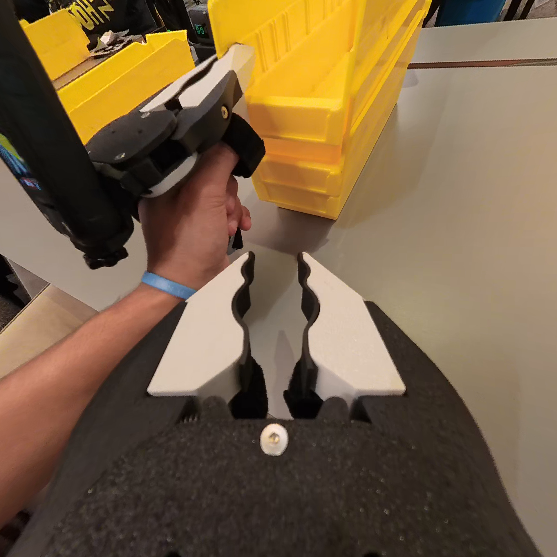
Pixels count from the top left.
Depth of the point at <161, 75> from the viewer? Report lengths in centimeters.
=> Maybe 40.8 centimeters.
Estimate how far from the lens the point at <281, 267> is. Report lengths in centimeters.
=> Depth: 25.1 centimeters.
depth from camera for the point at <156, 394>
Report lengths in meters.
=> The depth is 0.062 meters.
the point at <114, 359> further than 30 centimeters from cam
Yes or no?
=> No
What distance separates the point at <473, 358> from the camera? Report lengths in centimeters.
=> Somewhere near 17.7 centimeters.
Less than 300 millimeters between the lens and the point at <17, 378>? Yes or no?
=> Yes
